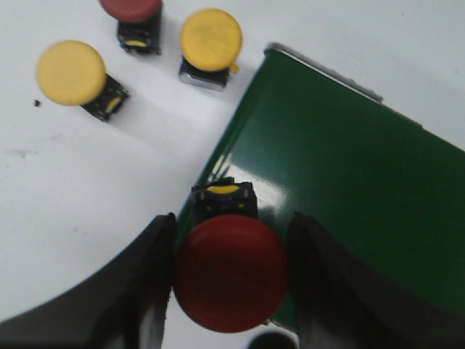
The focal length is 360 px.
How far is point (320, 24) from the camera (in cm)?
30.0
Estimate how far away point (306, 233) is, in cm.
11.2
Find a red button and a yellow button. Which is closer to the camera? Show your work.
Red button: pixel (231, 259), depth ≈ 11.3 cm
Yellow button: pixel (71, 75), depth ≈ 20.5 cm
Depths: 11.3 < 20.5
Closer to the camera: red button
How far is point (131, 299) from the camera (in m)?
0.07
